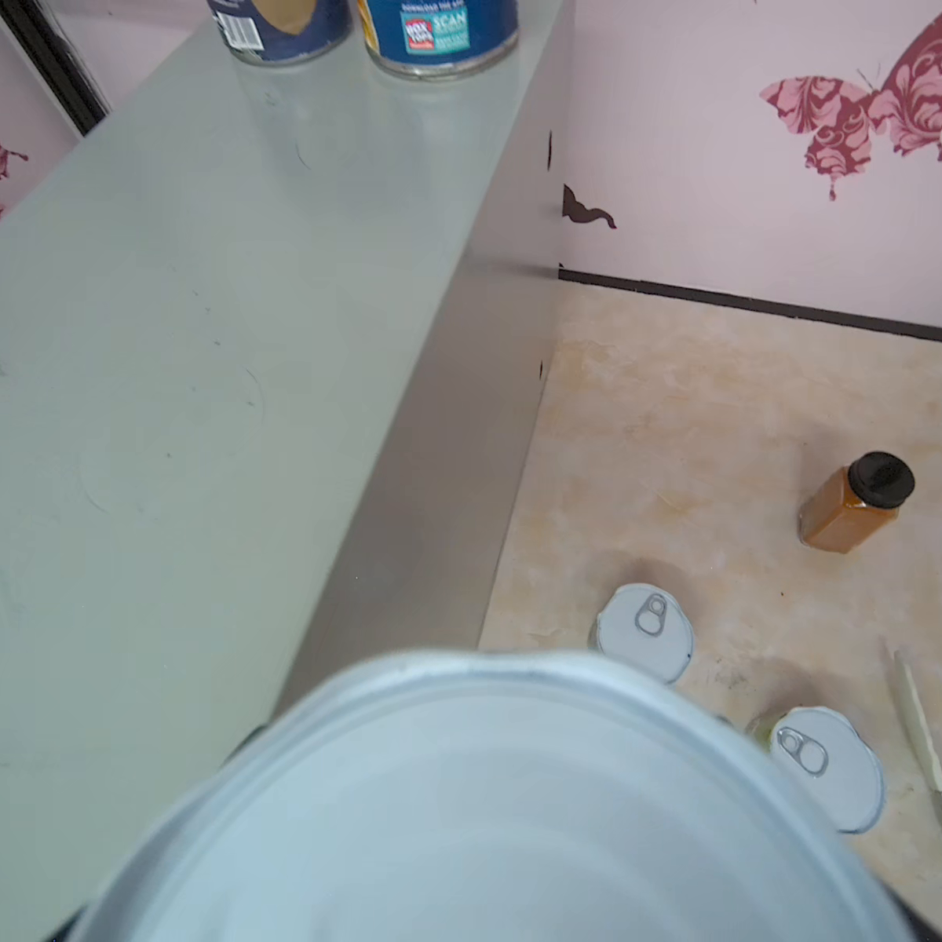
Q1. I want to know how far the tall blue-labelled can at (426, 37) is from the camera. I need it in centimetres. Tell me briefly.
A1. 25.2 cm from the camera.

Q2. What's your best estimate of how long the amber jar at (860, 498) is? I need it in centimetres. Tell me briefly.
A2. I'd say 10.6 cm.

